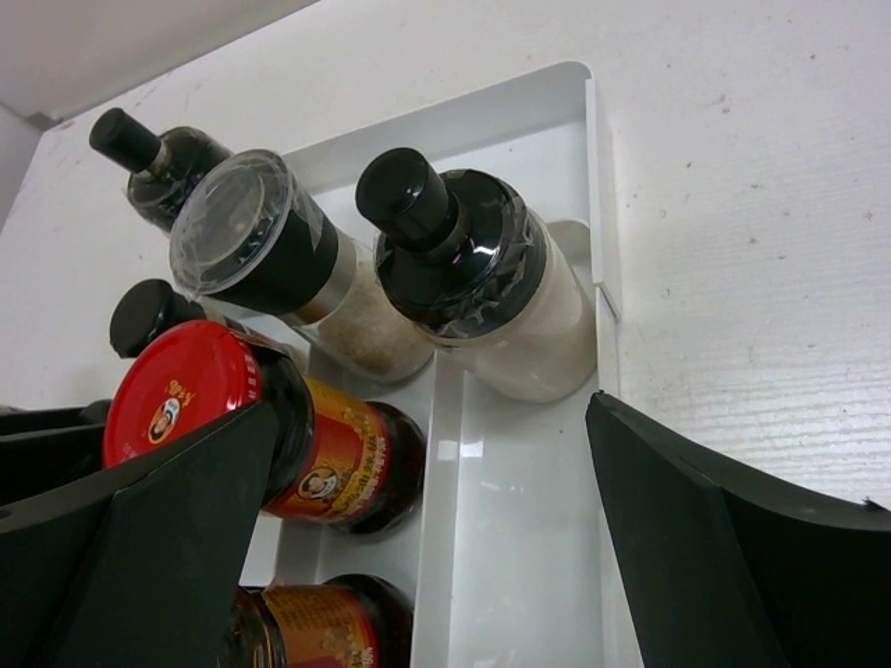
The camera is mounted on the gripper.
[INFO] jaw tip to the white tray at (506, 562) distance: 13.2 cm
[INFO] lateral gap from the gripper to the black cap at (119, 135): 15.7 cm left
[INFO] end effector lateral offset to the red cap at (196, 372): 7.7 cm left
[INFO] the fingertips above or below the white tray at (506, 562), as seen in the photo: above
